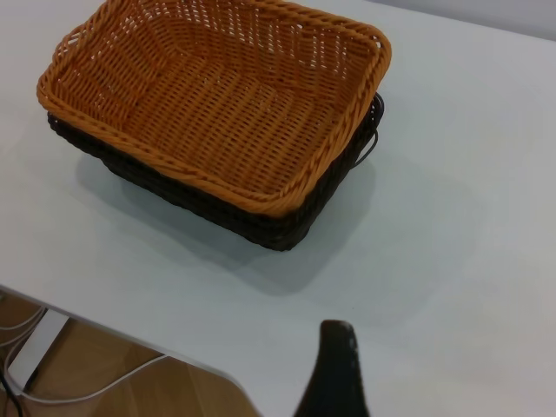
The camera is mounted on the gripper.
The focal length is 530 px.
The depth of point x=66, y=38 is 21.2 inches.
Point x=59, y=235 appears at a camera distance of 22.4 inches.
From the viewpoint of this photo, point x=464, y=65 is 26.4 inches away.
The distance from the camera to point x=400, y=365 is 18.7 inches.
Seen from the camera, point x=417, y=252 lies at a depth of 21.0 inches.
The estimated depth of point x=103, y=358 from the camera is 49.0 inches.
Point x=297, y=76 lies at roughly 23.3 inches from the camera.
